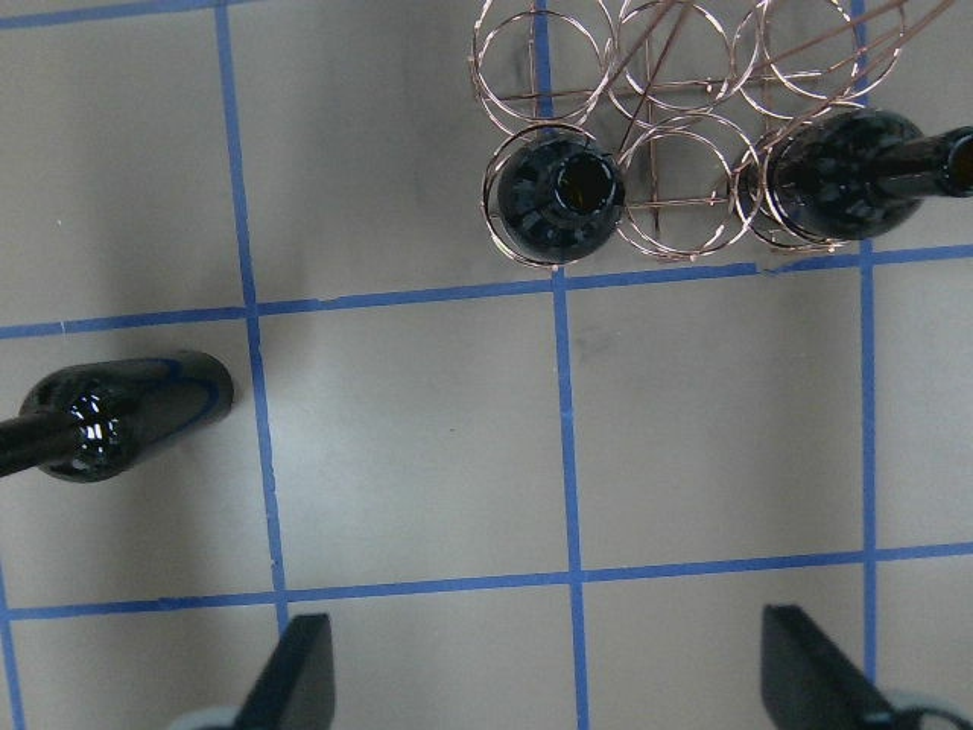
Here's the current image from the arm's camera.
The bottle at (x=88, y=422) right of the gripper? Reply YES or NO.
NO.
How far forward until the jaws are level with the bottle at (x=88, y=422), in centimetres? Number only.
23.8
